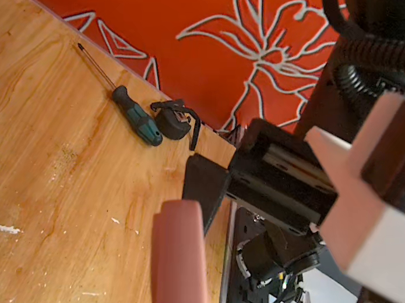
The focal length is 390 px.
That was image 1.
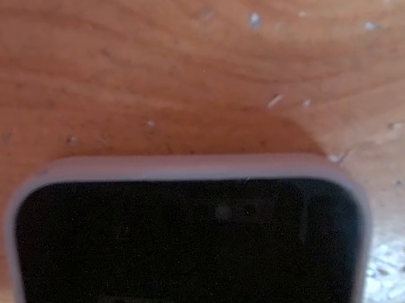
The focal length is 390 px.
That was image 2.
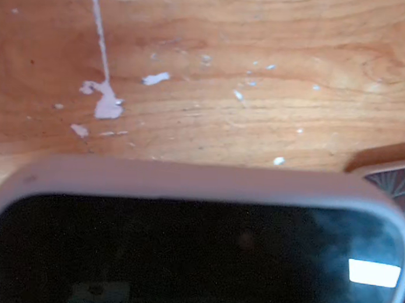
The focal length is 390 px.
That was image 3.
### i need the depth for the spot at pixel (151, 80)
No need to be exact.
about 0.15 meters

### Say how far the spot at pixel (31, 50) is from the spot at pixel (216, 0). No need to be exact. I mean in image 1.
about 0.32 meters

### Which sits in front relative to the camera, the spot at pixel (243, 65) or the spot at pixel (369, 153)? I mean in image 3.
the spot at pixel (243, 65)

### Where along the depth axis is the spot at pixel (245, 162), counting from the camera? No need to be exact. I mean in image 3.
about 0.18 meters

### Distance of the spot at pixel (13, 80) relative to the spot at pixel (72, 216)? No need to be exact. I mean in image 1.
about 0.20 meters

